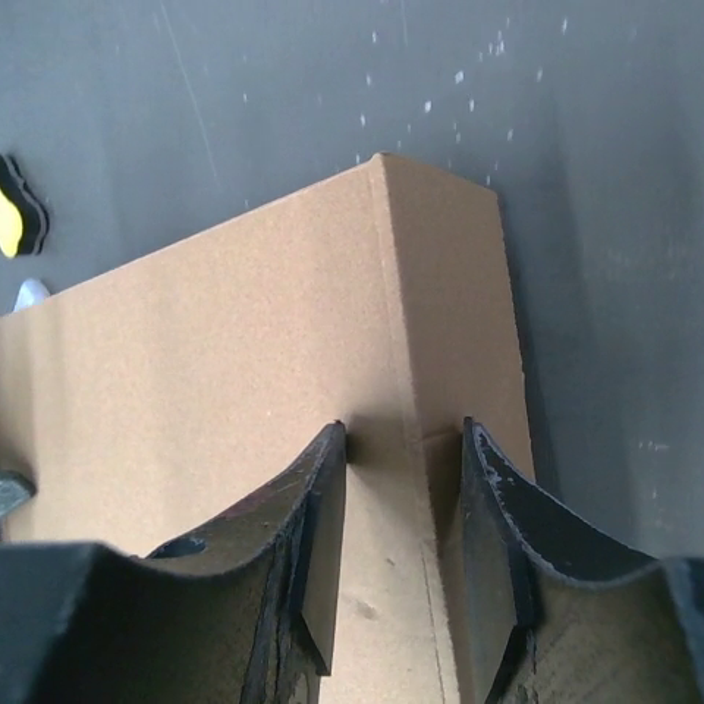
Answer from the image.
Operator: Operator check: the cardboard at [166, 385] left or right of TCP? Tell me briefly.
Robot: Aligning the TCP with the cardboard at [166, 385] requires a shift to the left.
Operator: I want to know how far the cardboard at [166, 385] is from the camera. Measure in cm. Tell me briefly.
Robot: The distance from the camera to the cardboard at [166, 385] is 19.4 cm.
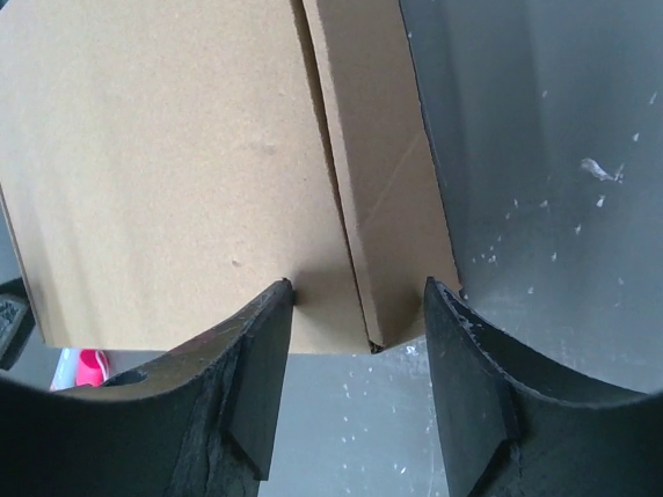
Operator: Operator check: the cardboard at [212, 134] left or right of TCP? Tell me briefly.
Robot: Aligning the TCP with the cardboard at [212, 134] requires a shift to the left.
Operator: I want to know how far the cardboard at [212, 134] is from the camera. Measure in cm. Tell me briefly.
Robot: The distance from the camera to the cardboard at [212, 134] is 15.5 cm.
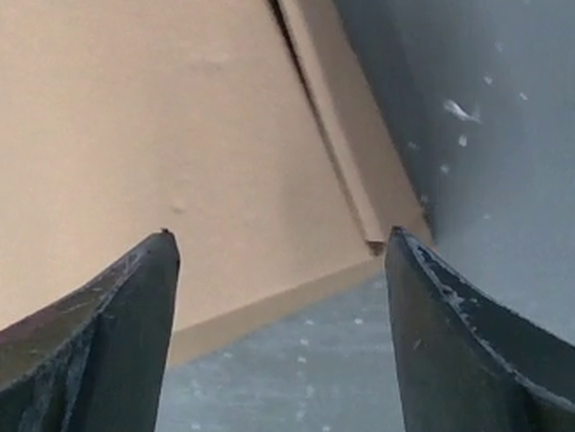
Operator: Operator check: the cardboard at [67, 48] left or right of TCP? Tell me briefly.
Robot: Aligning the TCP with the cardboard at [67, 48] requires a shift to the left.
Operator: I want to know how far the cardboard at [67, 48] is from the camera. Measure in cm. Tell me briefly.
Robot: The distance from the camera to the cardboard at [67, 48] is 21.8 cm.
